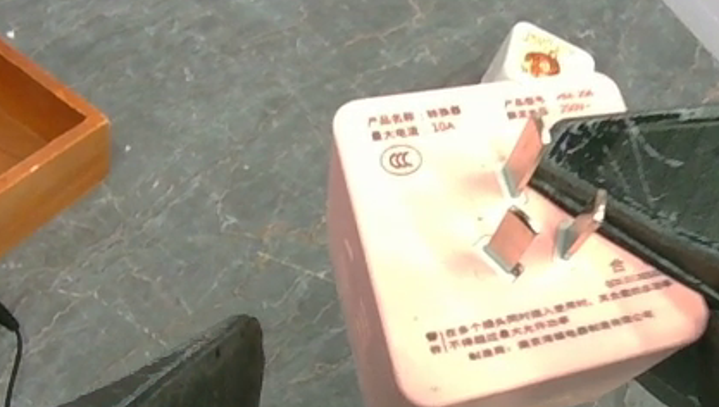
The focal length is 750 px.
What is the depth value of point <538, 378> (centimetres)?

Around 11.9 centimetres

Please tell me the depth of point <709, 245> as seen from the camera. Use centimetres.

Around 12.3 centimetres

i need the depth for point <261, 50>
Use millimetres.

Around 505 millimetres

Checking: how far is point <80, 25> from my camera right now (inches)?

Around 18.8 inches

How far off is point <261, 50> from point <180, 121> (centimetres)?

Around 8.2 centimetres

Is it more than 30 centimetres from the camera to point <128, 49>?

Yes

